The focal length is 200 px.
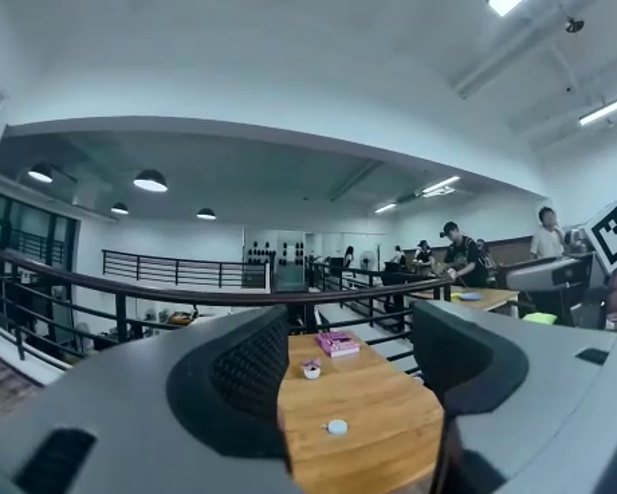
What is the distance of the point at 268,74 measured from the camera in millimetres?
1307

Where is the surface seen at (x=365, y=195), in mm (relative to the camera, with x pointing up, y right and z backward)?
(1515, 1675, -5685)

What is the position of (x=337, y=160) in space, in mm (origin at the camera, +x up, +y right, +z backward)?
(1894, 598, -4135)

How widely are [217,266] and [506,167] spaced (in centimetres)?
705.4

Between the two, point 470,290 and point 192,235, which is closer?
point 470,290

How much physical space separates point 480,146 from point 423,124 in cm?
104.2

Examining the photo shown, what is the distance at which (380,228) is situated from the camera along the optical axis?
5718 millimetres

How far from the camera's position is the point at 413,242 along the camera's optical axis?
17.505 feet

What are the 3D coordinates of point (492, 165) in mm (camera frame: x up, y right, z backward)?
(974, 2379, -1813)

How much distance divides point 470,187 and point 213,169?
6.469 meters

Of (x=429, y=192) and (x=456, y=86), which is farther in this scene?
(x=429, y=192)

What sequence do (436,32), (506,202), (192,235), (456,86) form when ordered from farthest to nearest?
(192,235)
(506,202)
(456,86)
(436,32)

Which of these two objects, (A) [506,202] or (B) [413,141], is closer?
(B) [413,141]

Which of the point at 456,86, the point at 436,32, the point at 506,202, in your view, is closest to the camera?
the point at 436,32

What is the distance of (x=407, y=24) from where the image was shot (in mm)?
1195

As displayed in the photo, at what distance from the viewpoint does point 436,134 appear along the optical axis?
5.376ft

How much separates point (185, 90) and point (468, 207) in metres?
5.904

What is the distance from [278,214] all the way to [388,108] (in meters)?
4.720

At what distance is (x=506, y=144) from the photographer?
77.06 inches

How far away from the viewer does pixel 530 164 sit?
2102mm

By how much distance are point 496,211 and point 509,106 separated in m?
2.626

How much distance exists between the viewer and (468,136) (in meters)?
1.762

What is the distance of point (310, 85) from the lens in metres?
1.382
